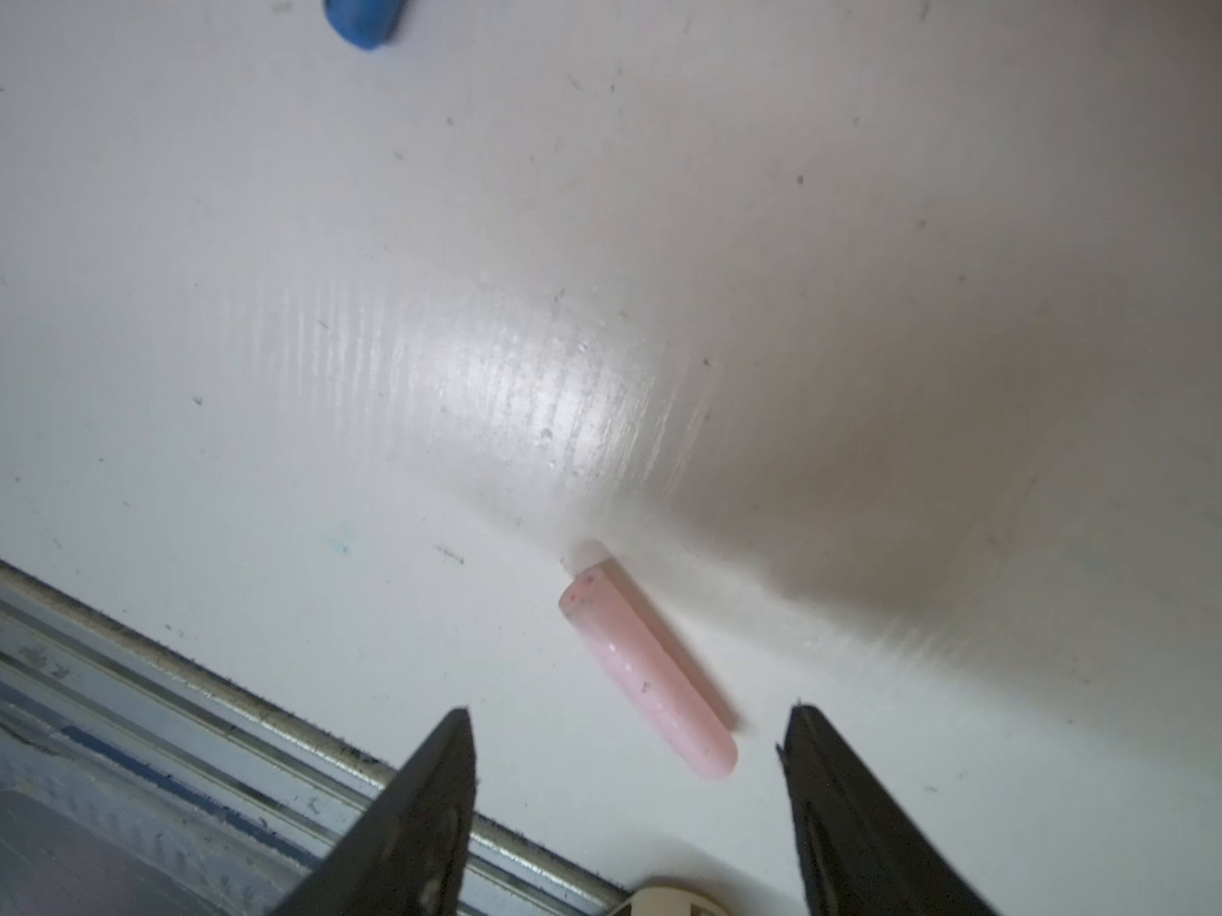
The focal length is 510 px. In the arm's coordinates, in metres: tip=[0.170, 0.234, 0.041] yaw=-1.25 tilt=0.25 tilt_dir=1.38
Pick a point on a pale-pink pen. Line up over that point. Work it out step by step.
Pale-pink pen: at (626, 647)
Spot straight below the gripper: (650, 637)
Gap right in the image ≈ -0.006 m
Gap up in the image ≈ -0.001 m
Image right, in the arm's axes = (cos(yaw), sin(yaw)) = (cos(-1.25), sin(-1.25)) = (0.315, -0.949)
Image up, in the arm's axes = (-sin(yaw), cos(yaw)) = (0.949, 0.315)
Move = gap right × image right + gap up × image up = -0.006 × (0.315, -0.949) + (-0.001) × (0.949, 0.315) = (-0.003, 0.005) m
Target = tip + move = (0.170, 0.234) + (-0.003, 0.005) = (0.167, 0.239) m
Length of the move = √((-0.003)² + 0.005²) = 0.006 m
Lined up before the move (within 0.02 m)? 0.006 < 0.02, so yes
